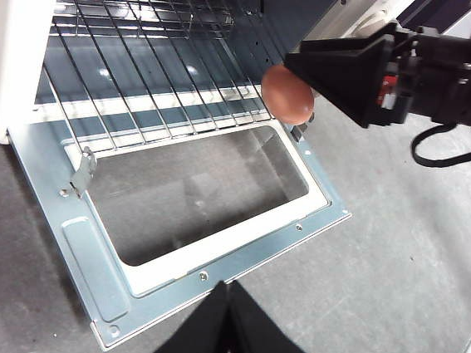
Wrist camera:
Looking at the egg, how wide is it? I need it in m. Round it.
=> 0.04
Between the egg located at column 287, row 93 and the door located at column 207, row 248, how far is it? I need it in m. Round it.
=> 0.15
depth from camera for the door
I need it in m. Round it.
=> 0.30
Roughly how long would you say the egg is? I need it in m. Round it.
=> 0.06
